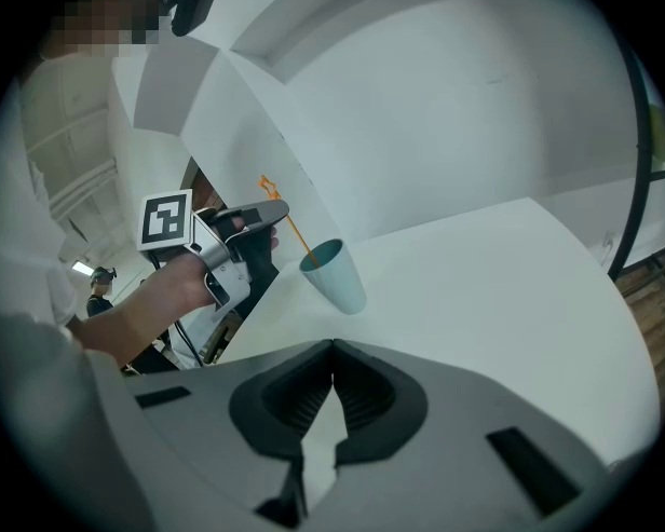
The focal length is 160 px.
**how far is it pixel x=425, y=292 to the upright cup at x=336, y=274**
About 5.7 inches

**what depth is the upright cup at x=336, y=274 at**
About 9.0 inches

**Find the distance between pixel x=425, y=292 and the camera.**
About 9.3 inches

